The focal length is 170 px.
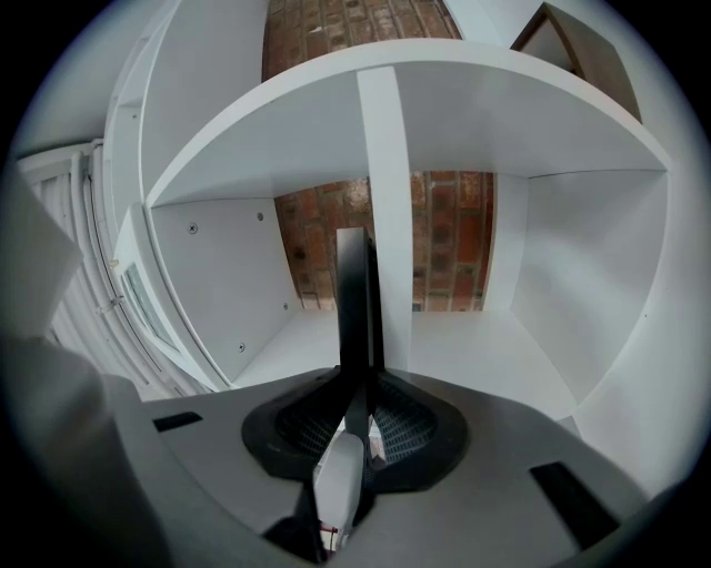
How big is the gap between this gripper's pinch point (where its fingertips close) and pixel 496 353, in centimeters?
23.2

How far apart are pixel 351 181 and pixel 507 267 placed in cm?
35.3

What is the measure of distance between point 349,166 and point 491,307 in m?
0.354

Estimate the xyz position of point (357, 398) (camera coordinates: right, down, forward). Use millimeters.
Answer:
(-1, 75, 95)

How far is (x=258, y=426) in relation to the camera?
0.040m

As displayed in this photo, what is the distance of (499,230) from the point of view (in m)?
0.230

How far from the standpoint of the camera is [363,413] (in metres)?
0.094

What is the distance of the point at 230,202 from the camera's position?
20.1 centimetres

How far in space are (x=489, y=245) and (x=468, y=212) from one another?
9.0 centimetres

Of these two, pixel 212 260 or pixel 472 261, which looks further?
pixel 472 261

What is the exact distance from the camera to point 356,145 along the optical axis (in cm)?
11.9

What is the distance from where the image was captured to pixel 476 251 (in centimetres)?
32.5

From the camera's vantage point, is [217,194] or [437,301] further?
[437,301]

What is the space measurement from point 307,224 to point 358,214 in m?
0.128

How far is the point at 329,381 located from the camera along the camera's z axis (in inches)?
3.17

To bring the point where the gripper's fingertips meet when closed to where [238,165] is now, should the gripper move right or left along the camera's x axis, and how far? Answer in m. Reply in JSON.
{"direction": "left", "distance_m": 0.094}

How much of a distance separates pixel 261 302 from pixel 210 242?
0.433ft

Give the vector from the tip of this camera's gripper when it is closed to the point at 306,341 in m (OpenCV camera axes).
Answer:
(-0.087, 0.051, 0.176)

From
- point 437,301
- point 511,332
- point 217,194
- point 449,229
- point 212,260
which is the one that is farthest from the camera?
point 437,301

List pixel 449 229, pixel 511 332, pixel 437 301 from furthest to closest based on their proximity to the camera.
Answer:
pixel 437 301
pixel 449 229
pixel 511 332

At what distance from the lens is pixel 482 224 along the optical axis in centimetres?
29.8

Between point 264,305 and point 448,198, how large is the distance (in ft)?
1.353

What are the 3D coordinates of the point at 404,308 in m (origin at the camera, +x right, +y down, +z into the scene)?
(0.021, 0.012, 0.074)

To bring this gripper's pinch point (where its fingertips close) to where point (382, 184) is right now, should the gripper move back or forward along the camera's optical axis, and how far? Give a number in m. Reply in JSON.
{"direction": "back", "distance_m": 0.050}

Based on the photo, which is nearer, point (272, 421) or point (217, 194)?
point (272, 421)

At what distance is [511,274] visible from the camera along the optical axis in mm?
251

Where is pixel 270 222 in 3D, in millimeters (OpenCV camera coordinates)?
(-169, -116, 289)
